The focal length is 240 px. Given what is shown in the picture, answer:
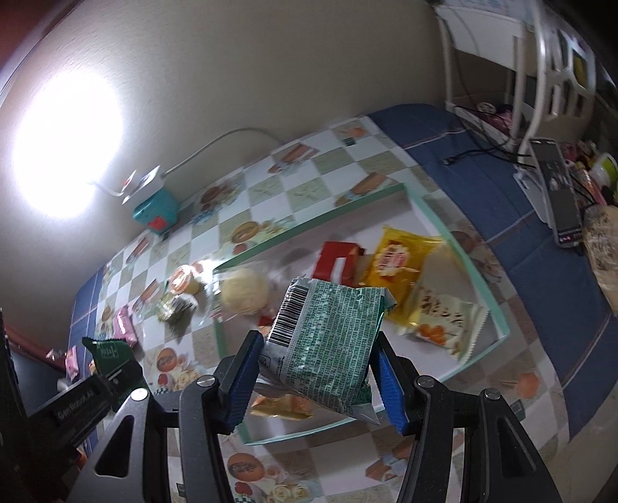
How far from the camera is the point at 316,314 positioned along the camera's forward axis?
110mm

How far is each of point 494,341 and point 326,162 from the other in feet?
1.21

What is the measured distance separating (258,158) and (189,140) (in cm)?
15.3

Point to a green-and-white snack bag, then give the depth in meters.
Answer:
(329,345), 0.101 meters

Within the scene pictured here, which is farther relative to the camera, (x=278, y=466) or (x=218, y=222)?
(x=218, y=222)

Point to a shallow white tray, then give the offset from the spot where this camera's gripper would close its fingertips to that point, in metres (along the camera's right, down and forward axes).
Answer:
(494, 311), offset (0.178, 0.001, 0.053)

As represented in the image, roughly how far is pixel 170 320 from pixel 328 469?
0.29 meters

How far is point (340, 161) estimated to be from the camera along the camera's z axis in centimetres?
37.3

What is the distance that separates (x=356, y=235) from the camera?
0.965ft

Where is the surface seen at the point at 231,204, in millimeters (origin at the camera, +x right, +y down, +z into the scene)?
(-152, -127, 408)

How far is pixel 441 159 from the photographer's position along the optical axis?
1.042ft

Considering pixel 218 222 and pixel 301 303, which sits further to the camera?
pixel 218 222

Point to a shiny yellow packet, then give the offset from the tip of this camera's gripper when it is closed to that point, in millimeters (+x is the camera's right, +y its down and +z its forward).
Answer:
[397,266], offset (77, -42, 84)

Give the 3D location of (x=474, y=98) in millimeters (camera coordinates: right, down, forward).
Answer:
(424, -459, 387)

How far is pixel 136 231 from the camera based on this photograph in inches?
18.93

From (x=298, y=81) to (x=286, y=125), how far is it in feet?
0.33

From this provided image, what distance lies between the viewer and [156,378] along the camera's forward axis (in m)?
0.28

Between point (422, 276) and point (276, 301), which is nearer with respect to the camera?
point (422, 276)

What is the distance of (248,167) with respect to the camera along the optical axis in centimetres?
44.4

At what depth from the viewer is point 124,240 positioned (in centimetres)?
48.5

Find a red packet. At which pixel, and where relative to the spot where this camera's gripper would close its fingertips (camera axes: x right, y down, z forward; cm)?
(335, 262), offset (2.1, -4.7, 11.5)
